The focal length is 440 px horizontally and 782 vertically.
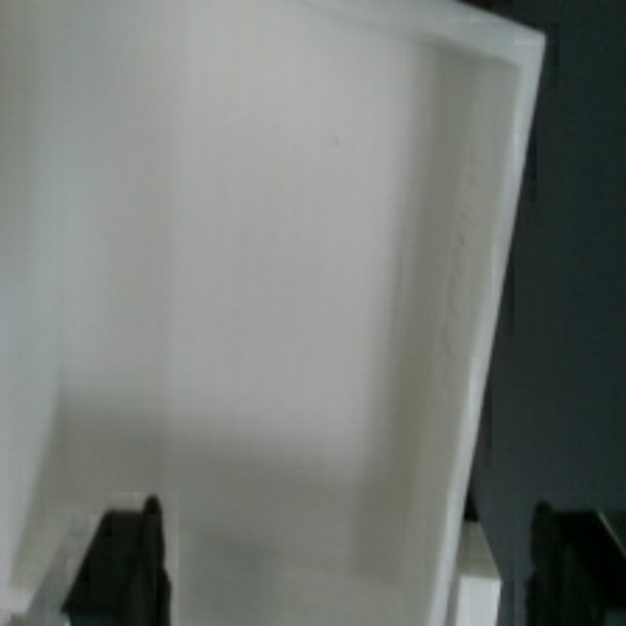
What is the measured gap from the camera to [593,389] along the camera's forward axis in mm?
235

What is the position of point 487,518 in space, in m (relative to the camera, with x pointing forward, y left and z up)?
(0.247, -0.095, -0.066)

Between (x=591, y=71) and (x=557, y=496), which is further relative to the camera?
(x=557, y=496)

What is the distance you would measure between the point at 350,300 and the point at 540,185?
11.9 centimetres

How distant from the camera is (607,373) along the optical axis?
234 millimetres

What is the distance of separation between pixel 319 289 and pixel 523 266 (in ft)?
0.405

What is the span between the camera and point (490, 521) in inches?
9.72

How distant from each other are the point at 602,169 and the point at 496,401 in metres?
0.082

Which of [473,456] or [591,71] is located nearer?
[591,71]

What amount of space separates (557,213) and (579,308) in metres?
0.032

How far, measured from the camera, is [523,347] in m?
0.231

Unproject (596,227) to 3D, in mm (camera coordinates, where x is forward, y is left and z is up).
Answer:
(221, -139, 23)

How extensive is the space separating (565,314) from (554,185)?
39 millimetres

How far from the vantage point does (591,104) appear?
8.34 inches

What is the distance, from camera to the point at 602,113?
21.2 centimetres

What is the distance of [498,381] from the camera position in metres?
0.234

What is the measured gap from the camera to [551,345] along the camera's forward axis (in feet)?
0.757

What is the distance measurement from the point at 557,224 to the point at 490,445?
0.239 ft

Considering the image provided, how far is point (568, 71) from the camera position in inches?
8.25

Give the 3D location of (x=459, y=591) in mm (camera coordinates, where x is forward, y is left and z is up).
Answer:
(220, -71, -79)
